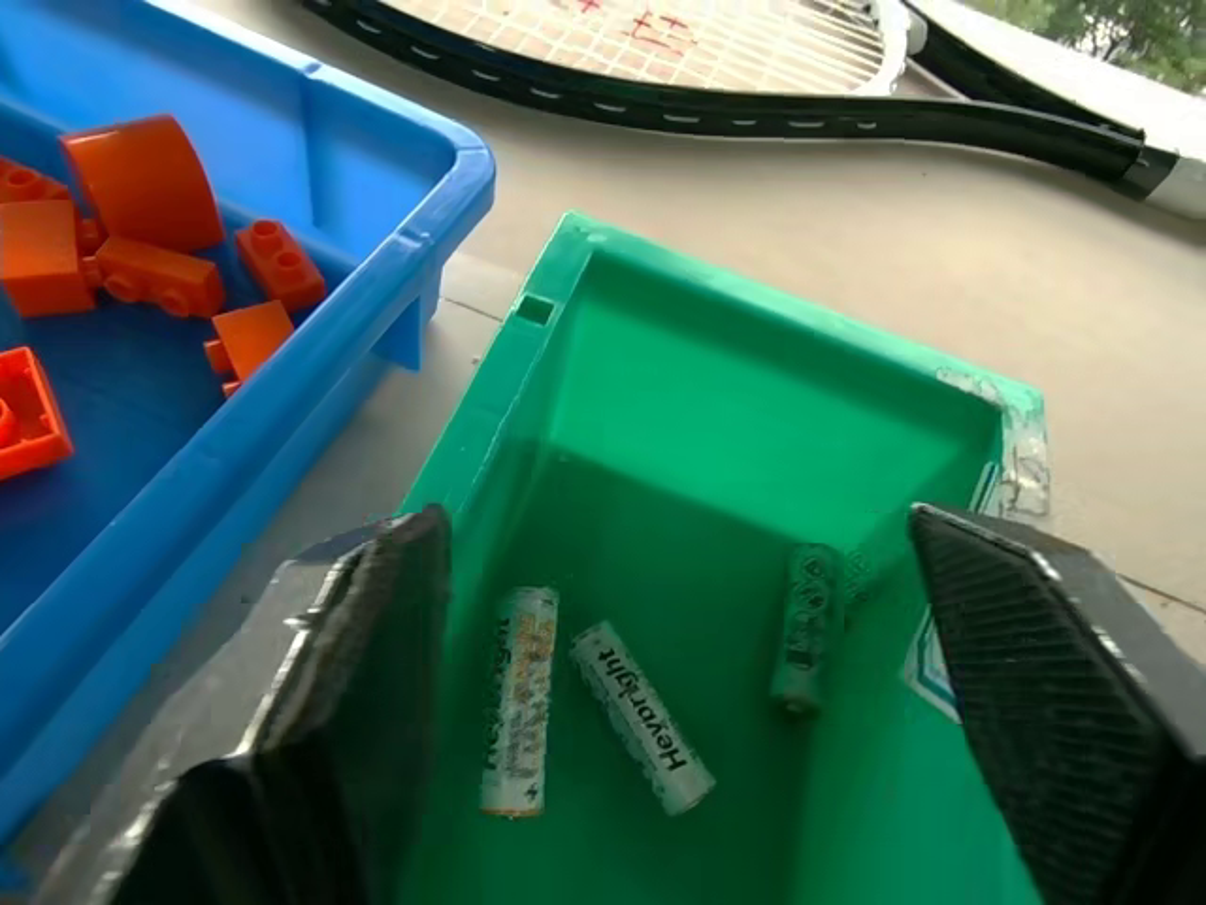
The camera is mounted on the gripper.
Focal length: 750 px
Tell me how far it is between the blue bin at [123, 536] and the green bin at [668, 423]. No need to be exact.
5 inches
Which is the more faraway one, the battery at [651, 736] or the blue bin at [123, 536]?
the battery
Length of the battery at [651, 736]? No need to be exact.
2 inches
